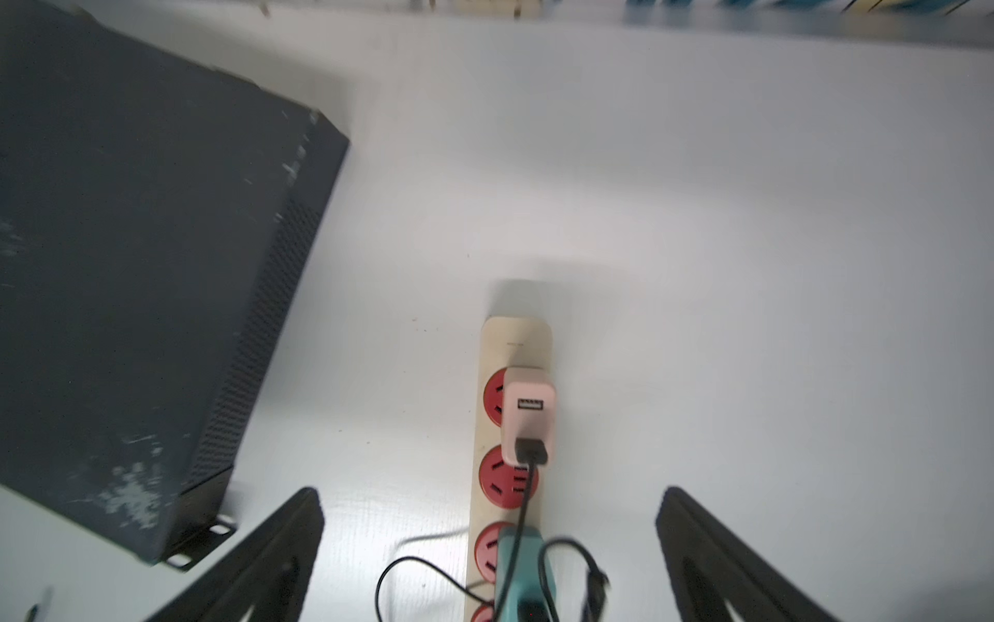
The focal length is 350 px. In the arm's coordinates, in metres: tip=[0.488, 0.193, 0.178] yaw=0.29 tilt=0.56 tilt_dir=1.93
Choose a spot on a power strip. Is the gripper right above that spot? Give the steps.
Power strip: at (515, 340)
Going straight down, the gripper lands at: (497, 430)
Gap right in the picture ≈ 0.010 m
Gap up in the picture ≈ 0.042 m
Picture right, in the arm's axes = (cos(yaw), sin(yaw)) = (cos(0.29), sin(0.29)) = (0.958, 0.286)
Picture up, in the arm's axes = (-sin(yaw), cos(yaw)) = (-0.286, 0.958)
Move = gap right × picture right + gap up × picture up = 0.010 × (0.958, 0.286) + 0.042 × (-0.286, 0.958) = (-0.002, 0.043) m
Target = tip + move = (0.488, 0.193) + (-0.002, 0.043) = (0.486, 0.236) m
Distance to move = √((-0.002)² + 0.043²) = 0.043 m
Lined up (within 0.02 m)? 0.043 ≥ 0.02, so no
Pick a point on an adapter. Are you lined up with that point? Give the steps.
Adapter: at (529, 392)
Going straight down, the gripper lands at: (497, 430)
Gap right in the picture ≈ 0.016 m
Gap up in the picture ≈ 0.018 m
Picture right, in the arm's axes = (cos(yaw), sin(yaw)) = (cos(0.29), sin(0.29)) = (0.958, 0.286)
Picture up, in the arm's axes = (-sin(yaw), cos(yaw)) = (-0.286, 0.958)
Move = gap right × picture right + gap up × picture up = 0.016 × (0.958, 0.286) + 0.018 × (-0.286, 0.958) = (0.010, 0.022) m
Target = tip + move = (0.488, 0.193) + (0.010, 0.022) = (0.498, 0.215) m
Distance to move = √(0.010² + 0.022²) = 0.024 m
Lined up (within 0.02 m)? 0.024 ≥ 0.02, so no
